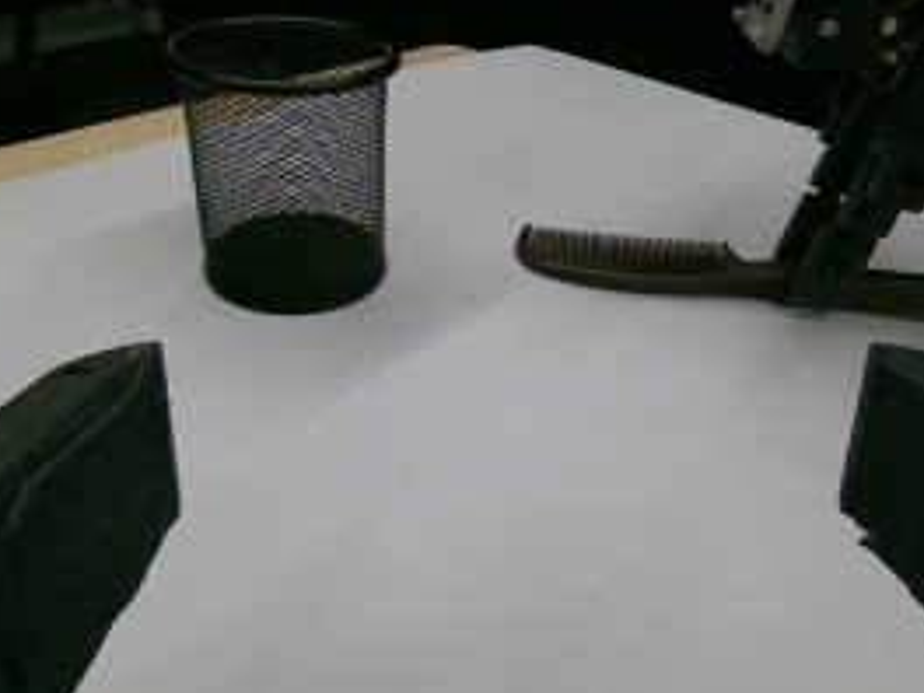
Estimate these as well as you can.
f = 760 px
- Where, left or right, would the cup be in a top-bottom flipped copy of the picture?
- left
- If the cup and the comb swapped places, would the cup end up farther right in the picture?
- yes
